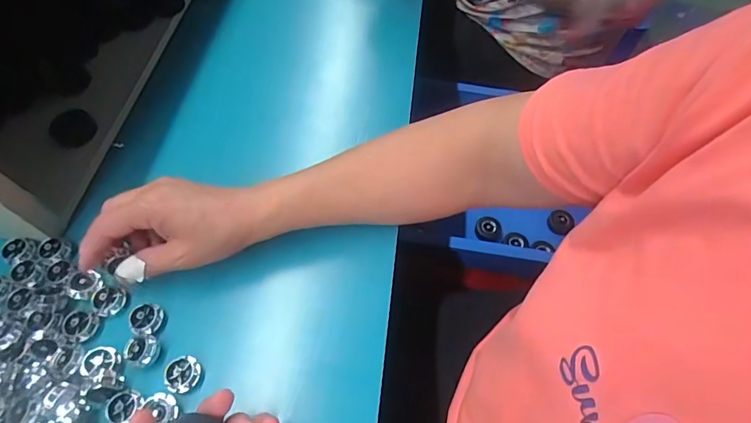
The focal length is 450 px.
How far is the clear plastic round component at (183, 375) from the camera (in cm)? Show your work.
Endpoints: (163, 375), (203, 375)
Physical size ≈ 3.0 cm
Apparent size = 203 − 163 = 40 px
Distance = focal length × physical size / apparent size = 450 × 3.0 / 40 = 33.8 cm
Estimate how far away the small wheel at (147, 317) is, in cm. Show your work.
Endpoints: (128, 319), (166, 319)
Physical size ≈ 2.9 cm
Apparent size = 166 − 128 = 38 px
Distance = focal length × physical size / apparent size = 450 × 2.9 / 38 = 34.3 cm
